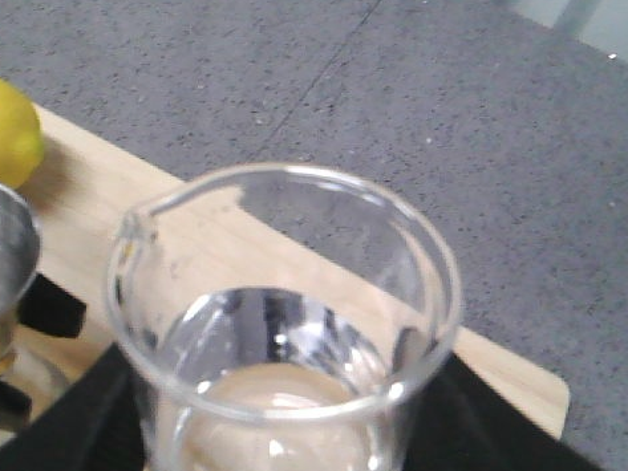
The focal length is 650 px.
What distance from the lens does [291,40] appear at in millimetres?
474

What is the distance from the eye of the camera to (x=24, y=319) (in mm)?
195

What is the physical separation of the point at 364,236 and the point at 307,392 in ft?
0.147

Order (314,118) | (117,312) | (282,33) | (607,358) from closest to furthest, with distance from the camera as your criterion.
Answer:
1. (117,312)
2. (607,358)
3. (314,118)
4. (282,33)

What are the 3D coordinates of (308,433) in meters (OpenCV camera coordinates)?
(-0.001, 0.034, 0.113)

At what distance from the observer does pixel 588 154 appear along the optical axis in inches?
18.57

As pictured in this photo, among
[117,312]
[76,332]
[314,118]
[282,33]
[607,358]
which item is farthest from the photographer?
[282,33]

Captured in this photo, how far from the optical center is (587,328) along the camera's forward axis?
0.388 metres

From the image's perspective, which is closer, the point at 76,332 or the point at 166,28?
the point at 76,332

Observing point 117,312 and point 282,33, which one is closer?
point 117,312

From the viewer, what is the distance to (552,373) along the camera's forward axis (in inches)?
14.42

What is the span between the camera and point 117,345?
0.105m

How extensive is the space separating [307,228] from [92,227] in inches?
9.74

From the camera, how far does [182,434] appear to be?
105 mm

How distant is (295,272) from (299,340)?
2.6 centimetres

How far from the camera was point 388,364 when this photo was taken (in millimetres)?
121

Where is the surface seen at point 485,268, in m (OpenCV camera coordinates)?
(0.102, 0.020, 0.396)

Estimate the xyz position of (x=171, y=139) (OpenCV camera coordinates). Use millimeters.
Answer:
(-88, -59, 399)

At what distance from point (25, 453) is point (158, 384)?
0.057 feet

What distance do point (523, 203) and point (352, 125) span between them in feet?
0.404

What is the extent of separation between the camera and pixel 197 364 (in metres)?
0.138

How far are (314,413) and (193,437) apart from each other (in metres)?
0.030
